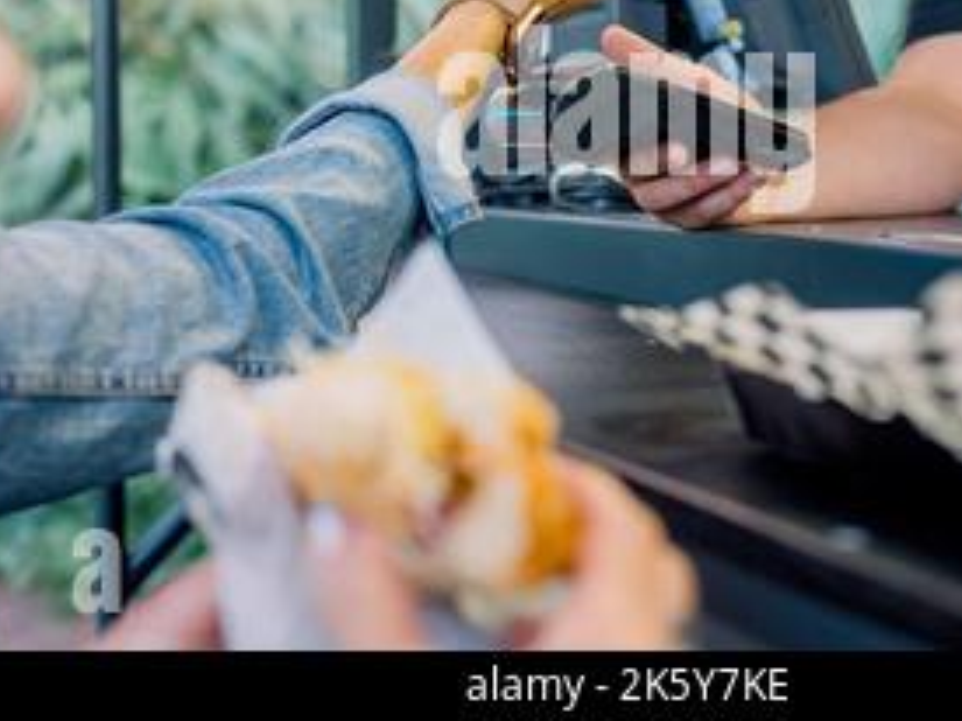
- Which of the paper wrapper at column 264, row 491 and the smartphone is at the greater distance from the camera? Use a full sentence.
- Of the two, the paper wrapper at column 264, row 491 and the smartphone, the farther is the smartphone.
- Let me know the length of the smartphone. Use a full sentence.
- At full length, the smartphone measures close to 0.143 meters.
